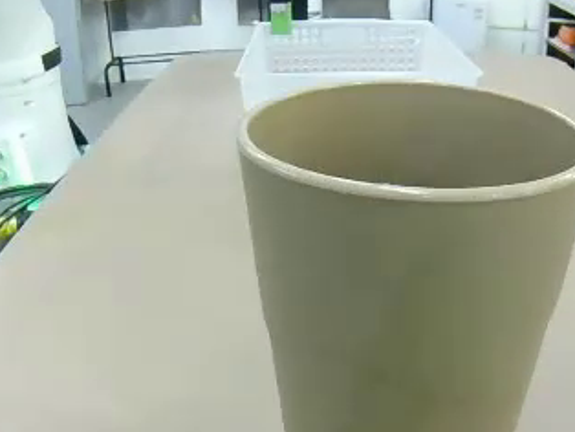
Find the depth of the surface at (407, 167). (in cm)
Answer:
20.1cm
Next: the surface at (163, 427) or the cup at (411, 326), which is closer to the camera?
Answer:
the cup at (411, 326)
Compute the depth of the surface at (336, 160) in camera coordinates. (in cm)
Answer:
19.8cm
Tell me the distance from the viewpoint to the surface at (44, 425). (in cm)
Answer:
29.5cm
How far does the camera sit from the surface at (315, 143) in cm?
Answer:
19.3cm
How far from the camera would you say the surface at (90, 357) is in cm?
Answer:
34.2cm
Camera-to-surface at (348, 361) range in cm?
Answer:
15.0cm
